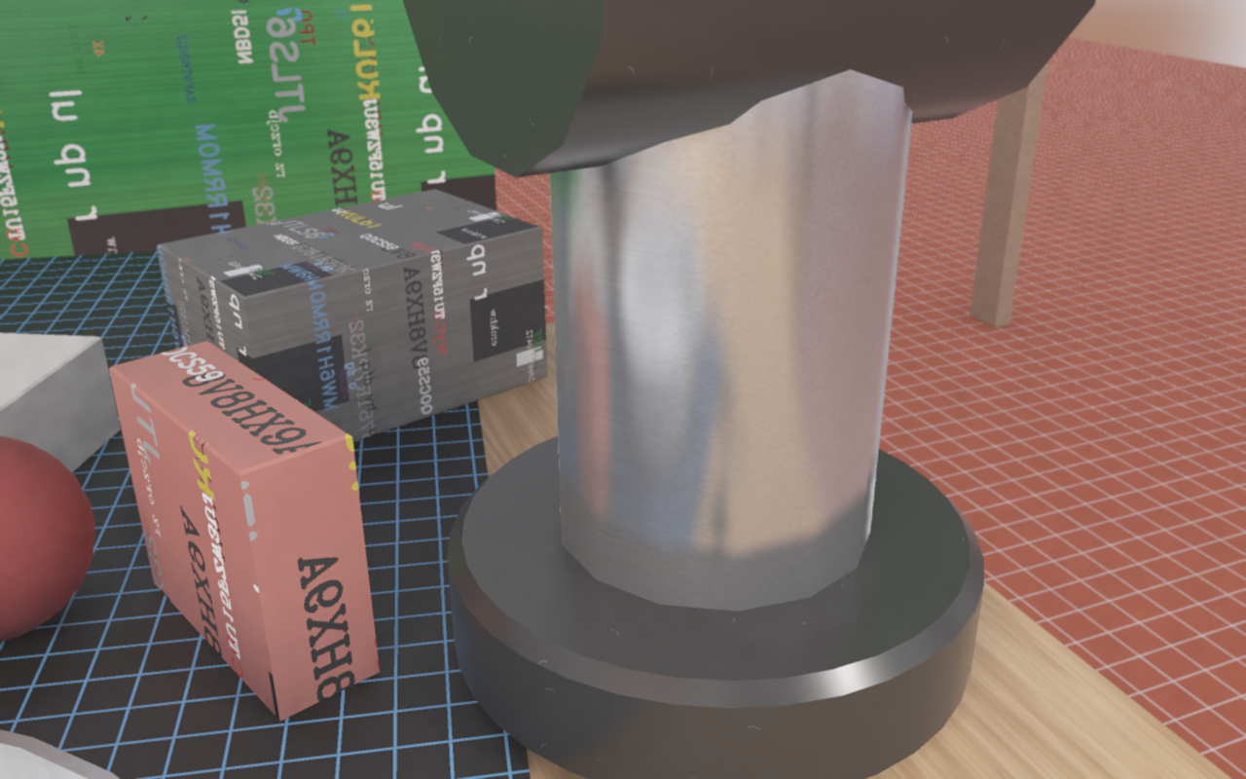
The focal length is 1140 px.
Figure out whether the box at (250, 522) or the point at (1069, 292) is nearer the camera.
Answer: The box at (250, 522).
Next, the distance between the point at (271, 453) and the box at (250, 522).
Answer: 16 mm.
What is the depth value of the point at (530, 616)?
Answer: 266 mm.
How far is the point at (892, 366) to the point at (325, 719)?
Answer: 1815 mm.
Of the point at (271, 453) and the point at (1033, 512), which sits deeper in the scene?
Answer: The point at (1033, 512).
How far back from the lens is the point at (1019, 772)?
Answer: 269 mm.
